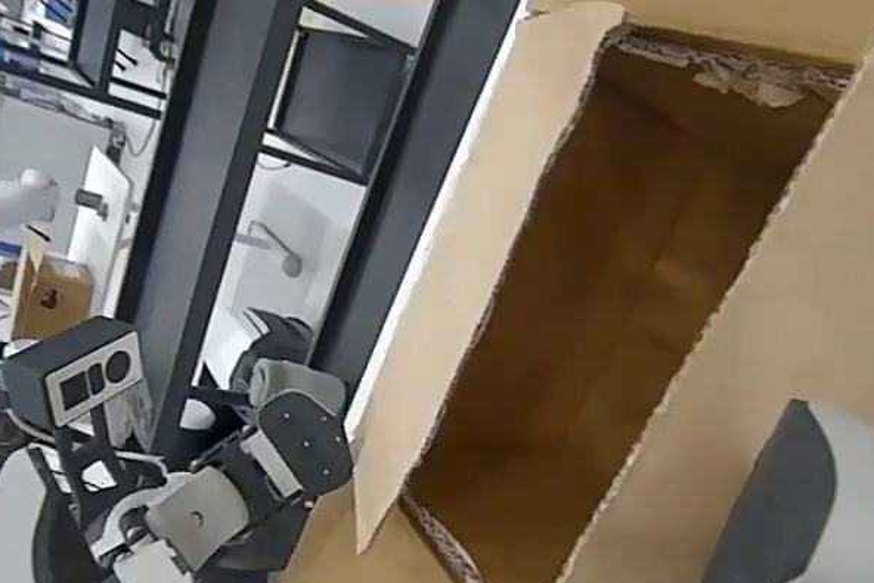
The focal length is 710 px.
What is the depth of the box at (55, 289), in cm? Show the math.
Real size ≈ 20.5 cm
Endpoints: (14, 286), (93, 293)
Apparent size = √((93 - 14)² + (293 - 286)²) = 79 px
Depth = focal length × real size / apparent size = 710 × 20.5 / 79 = 184.2 cm
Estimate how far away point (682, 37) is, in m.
0.25
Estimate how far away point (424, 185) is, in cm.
108.9
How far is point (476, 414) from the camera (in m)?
0.43
